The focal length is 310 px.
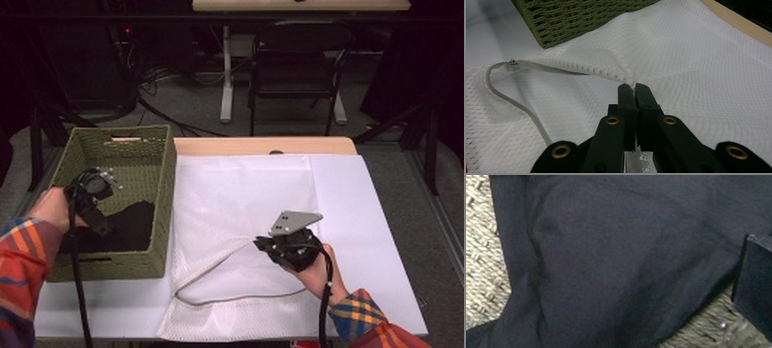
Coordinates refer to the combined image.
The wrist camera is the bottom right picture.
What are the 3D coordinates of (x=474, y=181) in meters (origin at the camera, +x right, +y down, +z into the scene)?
(-0.098, -0.054, 0.193)

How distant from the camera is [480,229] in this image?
0.648 ft

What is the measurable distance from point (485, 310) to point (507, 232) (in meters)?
0.060

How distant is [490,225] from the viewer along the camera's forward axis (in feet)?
0.649

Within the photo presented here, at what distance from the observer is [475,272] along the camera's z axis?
7.91 inches

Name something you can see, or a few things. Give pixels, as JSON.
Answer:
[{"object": "black garment", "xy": [616, 235]}]

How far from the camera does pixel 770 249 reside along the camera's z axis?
0.088 meters

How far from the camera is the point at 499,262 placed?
7.94 inches

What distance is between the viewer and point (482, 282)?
20.2 cm

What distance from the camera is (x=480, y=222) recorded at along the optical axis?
197 millimetres

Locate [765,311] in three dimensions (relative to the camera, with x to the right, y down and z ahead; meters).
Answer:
(0.039, 0.013, 0.092)

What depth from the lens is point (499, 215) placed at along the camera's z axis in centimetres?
18.7
